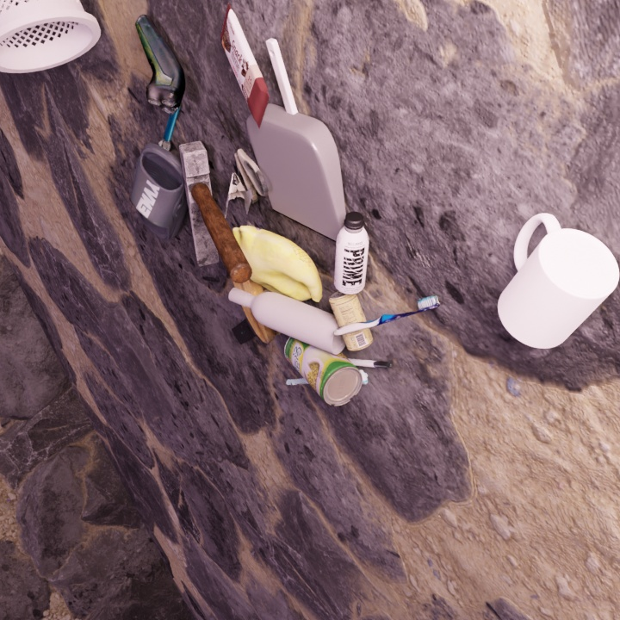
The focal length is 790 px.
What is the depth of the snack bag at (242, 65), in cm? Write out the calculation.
Opposite edges: (229, 7), (257, 125)
Actual span across the line of sight ≈ 15.1 cm
Apparent span = sqrt((257 - 229)^2 + (125 - 7)^2) = 121 px
Distance from the camera = focal length * actual span / apparent span = 790 * 15.1 / 121 = 98.6 cm
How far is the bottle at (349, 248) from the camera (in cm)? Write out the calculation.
Opposite edges: (354, 211), (348, 294)
Actual span across the line of sight ≈ 10.6 cm
Apparent span = sqrt((354 - 348)^2 + (294 - 211)^2) = 83 px
Distance from the camera = focal length * actual span / apparent span = 790 * 10.6 / 83 = 100.9 cm
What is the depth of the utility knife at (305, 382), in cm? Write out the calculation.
Opposite edges: (285, 380), (369, 379)
Actual span across the line of sight ≈ 12.8 cm
Apparent span = sqrt((369 - 285)^2 + (380 - 379)^2) = 84 px
Distance from the camera = focal length * actual span / apparent span = 790 * 12.8 / 84 = 120.4 cm
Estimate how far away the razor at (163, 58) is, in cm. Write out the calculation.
Opposite edges: (147, 16), (162, 110)
Actual span across the line of sight ≈ 14.0 cm
Apparent span = sqrt((162 - 147)^2 + (110 - 16)^2) = 95 px
Distance from the camera = focal length * actual span / apparent span = 790 * 14.0 / 95 = 116.4 cm
